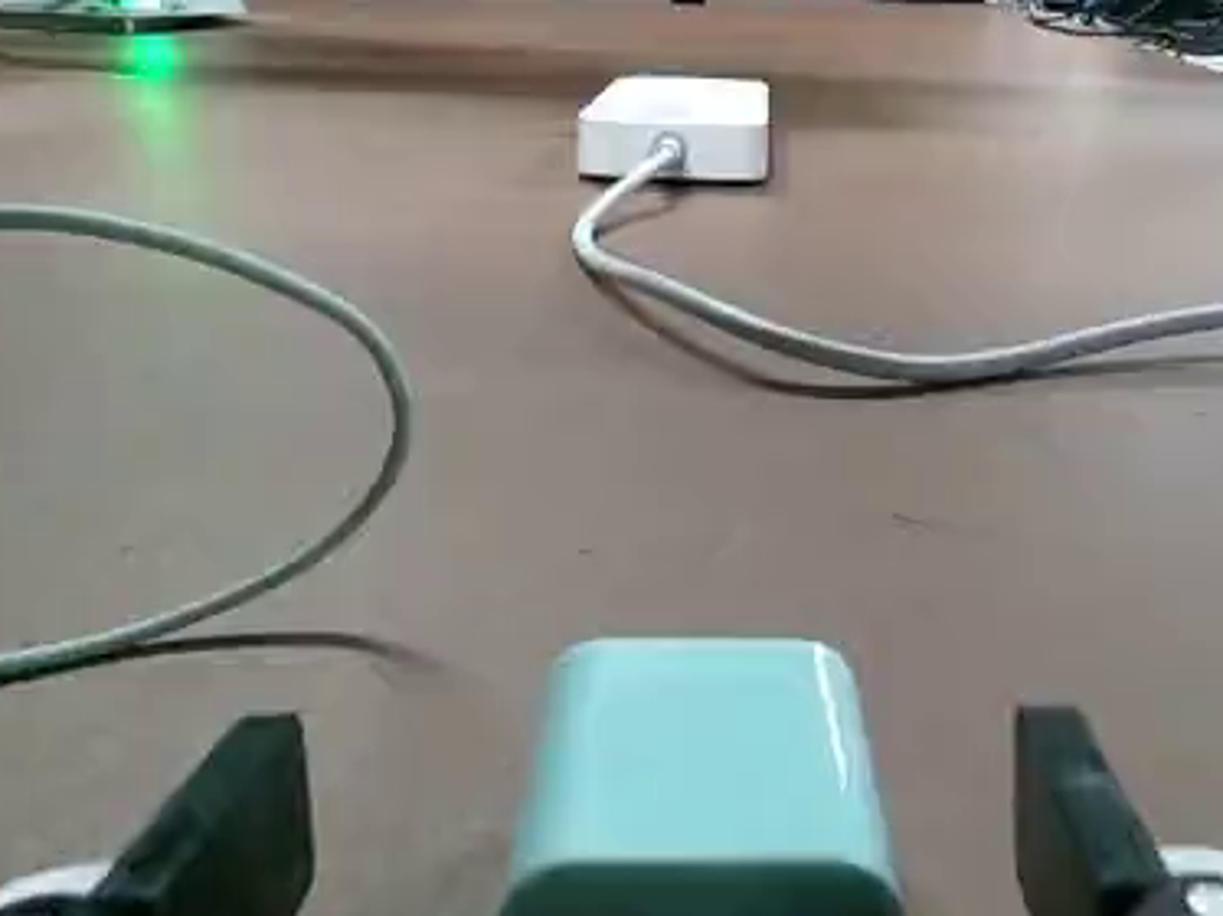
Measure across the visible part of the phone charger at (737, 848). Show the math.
Real size ≈ 4.0 cm
Opposite edges: (515, 848), (891, 848)
Size in the image = 891 - 515 = 376 px
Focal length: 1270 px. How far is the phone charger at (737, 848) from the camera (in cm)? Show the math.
Distance from the camera = focal length · real size / size in the image = 1270 · 4.0 / 376 = 13.5 cm
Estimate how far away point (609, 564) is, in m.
0.24
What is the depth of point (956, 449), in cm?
29.7
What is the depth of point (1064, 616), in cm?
22.5
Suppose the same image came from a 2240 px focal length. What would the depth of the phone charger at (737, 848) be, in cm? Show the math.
Distance from the camera = focal length · real size / size in the image = 2240 · 4.0 / 376 = 23.8 cm
